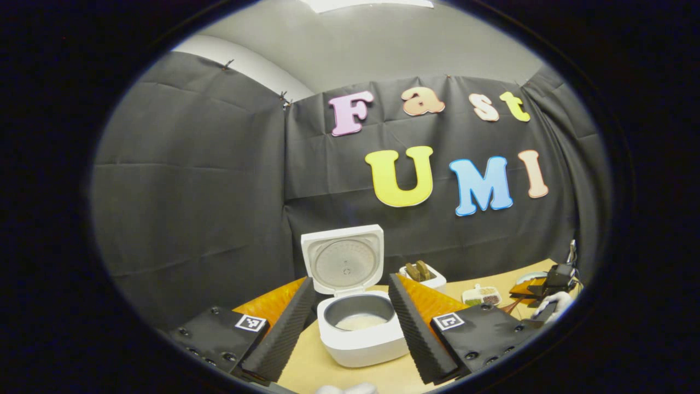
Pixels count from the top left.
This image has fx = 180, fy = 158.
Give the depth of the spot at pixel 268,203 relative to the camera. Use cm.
~93.9 cm
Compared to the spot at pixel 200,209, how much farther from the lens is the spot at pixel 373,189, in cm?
~40.5 cm
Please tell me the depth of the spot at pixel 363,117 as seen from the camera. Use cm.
~99.7 cm
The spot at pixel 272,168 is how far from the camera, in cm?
~100.3 cm
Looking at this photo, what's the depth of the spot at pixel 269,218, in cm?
~92.5 cm
